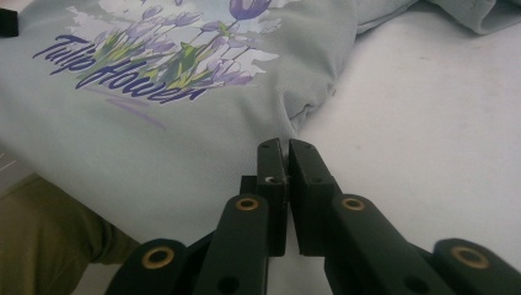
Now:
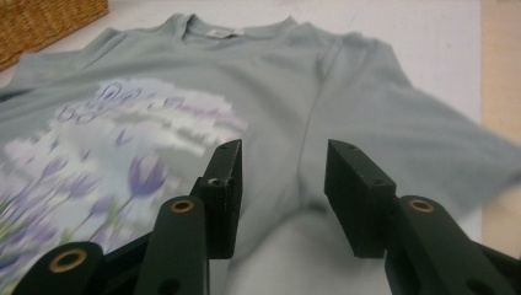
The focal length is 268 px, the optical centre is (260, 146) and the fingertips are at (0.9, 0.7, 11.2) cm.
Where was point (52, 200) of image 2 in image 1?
[160, 29]
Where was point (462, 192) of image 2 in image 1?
out of view
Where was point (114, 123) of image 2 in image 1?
out of view
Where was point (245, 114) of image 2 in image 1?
out of view
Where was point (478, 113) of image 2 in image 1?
out of view
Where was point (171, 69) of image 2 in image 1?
out of view
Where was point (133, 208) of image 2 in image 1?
[241, 26]
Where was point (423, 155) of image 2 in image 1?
out of view
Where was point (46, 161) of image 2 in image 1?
[141, 10]
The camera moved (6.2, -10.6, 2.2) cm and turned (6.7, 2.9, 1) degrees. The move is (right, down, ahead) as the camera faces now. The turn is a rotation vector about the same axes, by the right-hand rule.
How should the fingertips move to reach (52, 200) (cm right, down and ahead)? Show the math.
In image 1: (160, 29)
Lens distortion: small
Corrected for the turn = (160, 29) rotated by (-6.7, -2.9, -1) degrees = (147, 65)
Parallax in y = 65 − 200 = -135 px
Pixels from centre = 65 − 146 = -81 px
Depth = (focal length × move down − pixels from centre × move ahead) / parallax = (268 × (-10.6) − (-81) × 2.2) / (-135) = (-2840.8 − (-178.2)) / (-135) = -2662.6 / (-135) = 19.7 cm
Right of the camera ≈ -15.5 cm
Down from the camera ≈ 4.0 cm
From the fingertips = (right, down, depth) − fingertips = (-15.5, 4.0, 19.7) − (0.9, 0.7, 11.2) = (-16.4, 3.3, 8.5) cm
Is that point where the fingertips would close? no
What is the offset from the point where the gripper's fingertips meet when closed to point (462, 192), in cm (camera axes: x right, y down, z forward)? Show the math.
In image 1: out of view, so can't triangulate
Estimated depth ≈ 14.8 cm
Right of the camera ≈ 11.3 cm
Down from the camera ≈ 2.6 cm
From the fingertips = (right, down, depth) − fingertips = (11.3, 2.6, 14.8) − (0.9, 0.7, 11.2) = (10.4, 1.9, 3.6) cm
Is that point where the fingertips would close? no
